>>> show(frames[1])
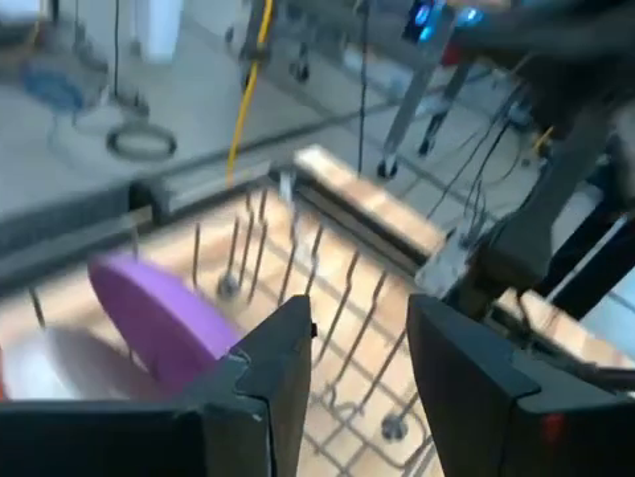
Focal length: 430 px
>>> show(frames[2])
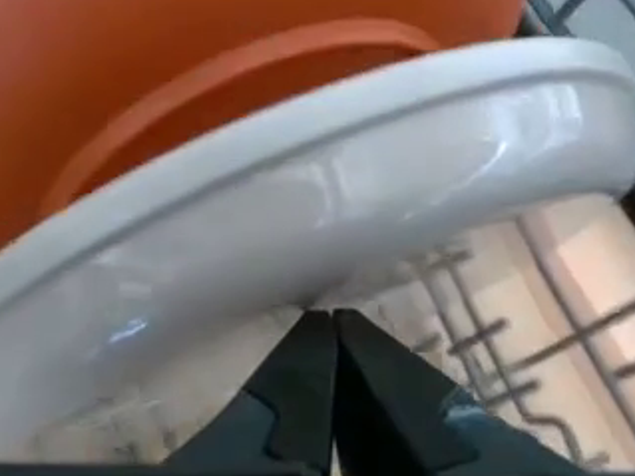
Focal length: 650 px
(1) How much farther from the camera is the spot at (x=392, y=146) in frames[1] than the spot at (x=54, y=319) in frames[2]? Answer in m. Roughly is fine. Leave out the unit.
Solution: 2.3
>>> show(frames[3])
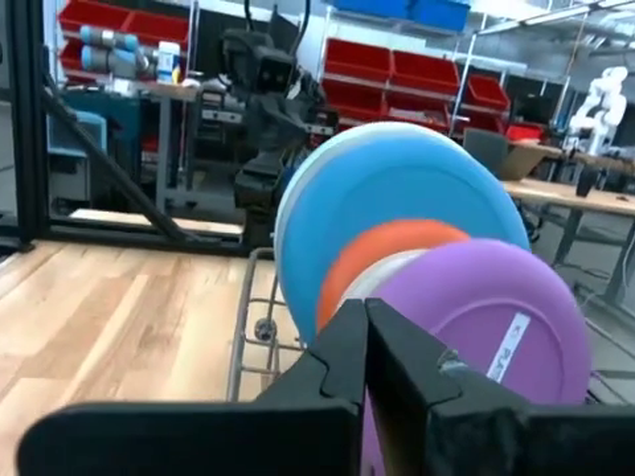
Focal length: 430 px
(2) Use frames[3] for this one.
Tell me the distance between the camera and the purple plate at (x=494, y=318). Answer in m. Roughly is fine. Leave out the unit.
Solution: 0.3
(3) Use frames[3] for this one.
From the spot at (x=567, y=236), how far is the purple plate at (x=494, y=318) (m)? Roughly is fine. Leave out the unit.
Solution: 3.4
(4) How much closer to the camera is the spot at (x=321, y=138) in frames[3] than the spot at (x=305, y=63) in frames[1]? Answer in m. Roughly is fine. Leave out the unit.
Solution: 2.8
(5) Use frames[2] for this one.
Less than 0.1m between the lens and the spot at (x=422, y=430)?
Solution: Yes
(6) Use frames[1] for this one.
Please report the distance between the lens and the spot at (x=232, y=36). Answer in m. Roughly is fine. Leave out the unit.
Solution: 3.5
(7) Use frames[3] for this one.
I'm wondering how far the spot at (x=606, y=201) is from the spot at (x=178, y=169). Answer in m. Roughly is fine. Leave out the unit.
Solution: 2.8
